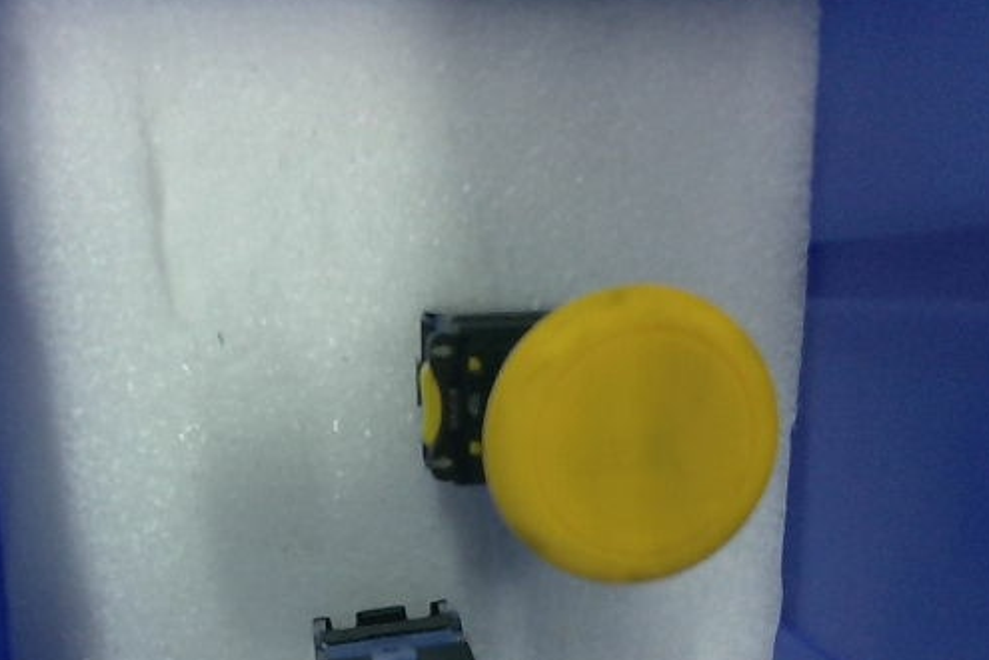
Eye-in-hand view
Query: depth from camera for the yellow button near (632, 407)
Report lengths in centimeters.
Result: The camera is 11.4 centimeters from the yellow button near (632, 407).
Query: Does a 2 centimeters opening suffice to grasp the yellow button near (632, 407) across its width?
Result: no
